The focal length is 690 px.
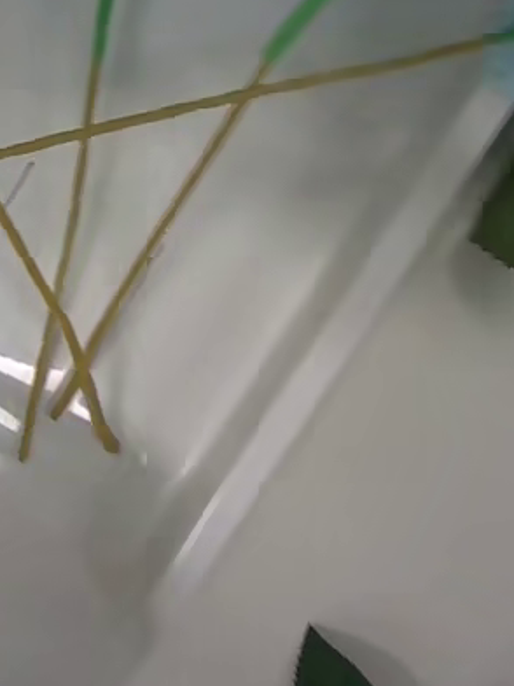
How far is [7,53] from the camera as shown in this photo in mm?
221

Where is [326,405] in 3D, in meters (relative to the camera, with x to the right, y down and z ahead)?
(0.026, 0.023, 0.265)

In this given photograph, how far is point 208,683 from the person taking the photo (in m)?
0.295

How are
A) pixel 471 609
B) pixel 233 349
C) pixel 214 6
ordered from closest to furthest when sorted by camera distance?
1. pixel 214 6
2. pixel 233 349
3. pixel 471 609

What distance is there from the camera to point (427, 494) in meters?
0.276

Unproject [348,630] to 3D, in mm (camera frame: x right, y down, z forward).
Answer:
(37, 115, 291)

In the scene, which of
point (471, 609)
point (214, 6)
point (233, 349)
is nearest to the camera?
point (214, 6)

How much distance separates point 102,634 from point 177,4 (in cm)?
24.0

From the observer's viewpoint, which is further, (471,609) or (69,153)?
(471,609)

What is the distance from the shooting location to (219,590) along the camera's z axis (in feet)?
0.932

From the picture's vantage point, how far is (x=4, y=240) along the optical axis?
238 mm

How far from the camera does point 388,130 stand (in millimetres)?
235

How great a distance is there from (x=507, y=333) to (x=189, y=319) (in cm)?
12.1

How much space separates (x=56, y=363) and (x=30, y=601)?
100 mm

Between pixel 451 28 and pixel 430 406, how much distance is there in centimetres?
14.0

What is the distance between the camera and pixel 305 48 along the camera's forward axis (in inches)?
8.85

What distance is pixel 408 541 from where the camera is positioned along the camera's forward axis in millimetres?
281

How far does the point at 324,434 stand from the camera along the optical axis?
268 mm

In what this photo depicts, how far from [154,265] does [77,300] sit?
0.098 ft

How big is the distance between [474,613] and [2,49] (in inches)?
10.99

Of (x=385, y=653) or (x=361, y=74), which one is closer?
(x=361, y=74)

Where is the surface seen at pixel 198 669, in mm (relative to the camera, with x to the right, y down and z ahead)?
(-23, 130, 293)
